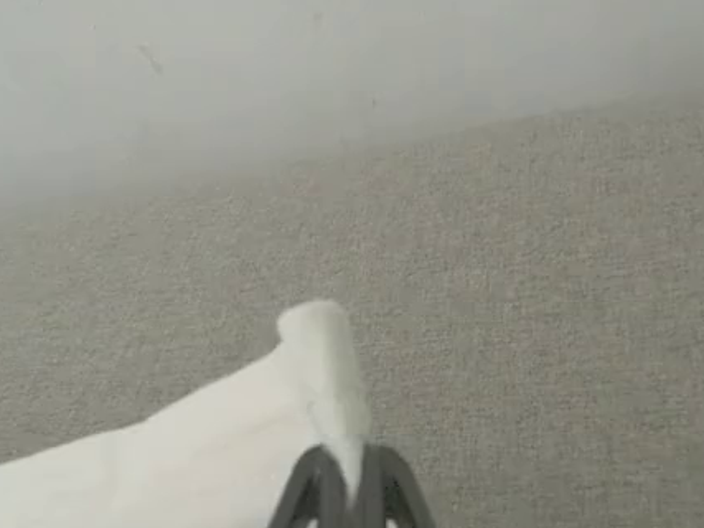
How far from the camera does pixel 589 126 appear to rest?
354mm

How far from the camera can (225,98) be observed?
19.66 inches

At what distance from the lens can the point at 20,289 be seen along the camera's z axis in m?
0.404

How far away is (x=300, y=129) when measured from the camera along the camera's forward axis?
51.1 cm

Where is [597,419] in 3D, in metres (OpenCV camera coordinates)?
(0.077, 0.049, 0.252)

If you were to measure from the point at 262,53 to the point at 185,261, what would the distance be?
6.04 inches

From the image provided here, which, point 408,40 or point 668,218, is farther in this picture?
point 408,40

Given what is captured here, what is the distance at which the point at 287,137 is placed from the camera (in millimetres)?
519

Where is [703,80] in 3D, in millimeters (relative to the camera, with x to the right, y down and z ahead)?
(191, -100, 455)

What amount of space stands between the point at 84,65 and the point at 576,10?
278mm

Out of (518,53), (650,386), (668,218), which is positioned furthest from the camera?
(518,53)

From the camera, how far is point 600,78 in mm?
462

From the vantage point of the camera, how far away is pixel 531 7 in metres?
0.435

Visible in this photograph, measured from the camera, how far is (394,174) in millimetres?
374

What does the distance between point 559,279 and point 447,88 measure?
8.27 inches

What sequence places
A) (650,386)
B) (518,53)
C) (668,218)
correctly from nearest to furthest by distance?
1. (650,386)
2. (668,218)
3. (518,53)

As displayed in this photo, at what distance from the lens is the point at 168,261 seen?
14.93 inches

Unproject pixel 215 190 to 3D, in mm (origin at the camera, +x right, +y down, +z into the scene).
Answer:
(-69, -36, 413)

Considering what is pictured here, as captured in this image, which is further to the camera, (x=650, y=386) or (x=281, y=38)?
(x=281, y=38)

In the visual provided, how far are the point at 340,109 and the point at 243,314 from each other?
202 millimetres

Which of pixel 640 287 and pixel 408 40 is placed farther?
pixel 408 40

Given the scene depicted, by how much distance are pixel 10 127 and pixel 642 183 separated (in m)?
0.402

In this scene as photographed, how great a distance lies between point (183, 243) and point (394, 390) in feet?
0.496
